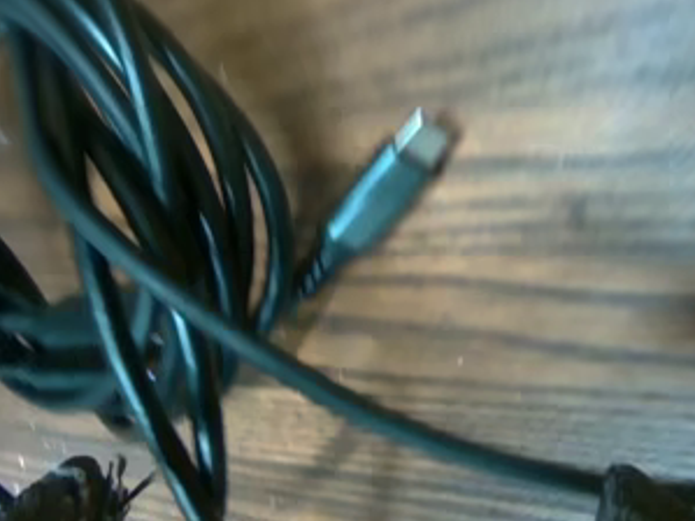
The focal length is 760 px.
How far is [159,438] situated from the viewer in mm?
122

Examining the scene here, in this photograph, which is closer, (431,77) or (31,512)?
(31,512)

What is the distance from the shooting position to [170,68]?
0.133m

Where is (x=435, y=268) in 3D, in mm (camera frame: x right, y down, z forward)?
(17, 1, 140)

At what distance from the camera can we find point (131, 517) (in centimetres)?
20.4

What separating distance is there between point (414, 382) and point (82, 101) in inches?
3.15

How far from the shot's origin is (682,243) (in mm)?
116

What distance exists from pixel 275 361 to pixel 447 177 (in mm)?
45

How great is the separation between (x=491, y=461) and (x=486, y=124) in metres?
0.061

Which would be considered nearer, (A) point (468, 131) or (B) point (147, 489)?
(A) point (468, 131)

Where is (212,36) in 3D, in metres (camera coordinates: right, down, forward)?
(-0.028, -0.047, 0.158)

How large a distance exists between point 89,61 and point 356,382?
79 millimetres

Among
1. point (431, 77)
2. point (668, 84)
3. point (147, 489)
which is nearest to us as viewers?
point (668, 84)

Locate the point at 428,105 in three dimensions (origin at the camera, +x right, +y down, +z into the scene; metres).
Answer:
(0.015, -0.028, 0.135)

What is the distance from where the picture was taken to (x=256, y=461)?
0.175 metres

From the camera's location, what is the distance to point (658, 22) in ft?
0.365

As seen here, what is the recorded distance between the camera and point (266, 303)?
0.501 ft

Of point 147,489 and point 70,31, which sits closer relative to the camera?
point 70,31

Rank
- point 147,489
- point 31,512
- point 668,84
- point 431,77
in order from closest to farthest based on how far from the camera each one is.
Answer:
point 31,512, point 668,84, point 431,77, point 147,489

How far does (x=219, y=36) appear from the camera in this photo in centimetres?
15.6

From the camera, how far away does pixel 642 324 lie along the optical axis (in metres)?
0.122

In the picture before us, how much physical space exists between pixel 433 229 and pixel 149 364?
0.057m

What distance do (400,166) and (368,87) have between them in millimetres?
17
